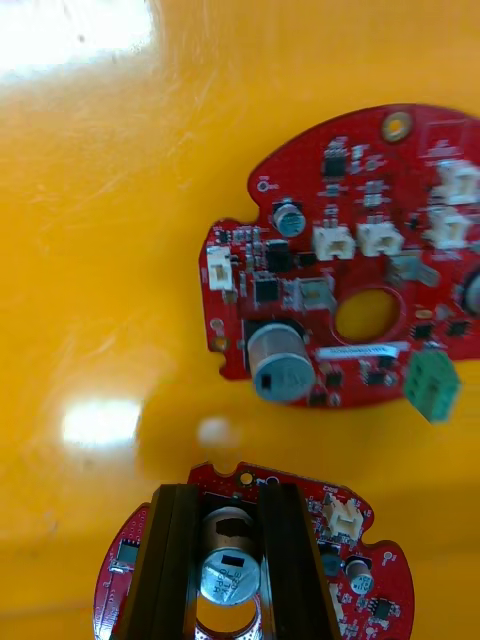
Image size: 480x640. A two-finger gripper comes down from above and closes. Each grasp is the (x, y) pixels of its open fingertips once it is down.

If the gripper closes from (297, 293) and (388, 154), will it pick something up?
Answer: Yes

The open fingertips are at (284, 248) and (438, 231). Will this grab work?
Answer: No

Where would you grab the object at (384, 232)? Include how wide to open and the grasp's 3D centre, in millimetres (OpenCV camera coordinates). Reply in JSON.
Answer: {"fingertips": [[350, 292], [355, 180]], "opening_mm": 29, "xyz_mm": [30, -17, 96]}

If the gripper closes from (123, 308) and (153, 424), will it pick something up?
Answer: No

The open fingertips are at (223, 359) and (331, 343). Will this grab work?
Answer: Yes

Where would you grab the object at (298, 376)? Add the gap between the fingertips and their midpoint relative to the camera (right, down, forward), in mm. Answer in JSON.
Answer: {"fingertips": [[211, 364], [345, 334]], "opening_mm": 38, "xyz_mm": [13, 11, 110]}

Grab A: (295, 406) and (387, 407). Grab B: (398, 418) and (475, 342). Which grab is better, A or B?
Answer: B

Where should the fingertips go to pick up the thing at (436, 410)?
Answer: [[380, 378], [471, 382]]

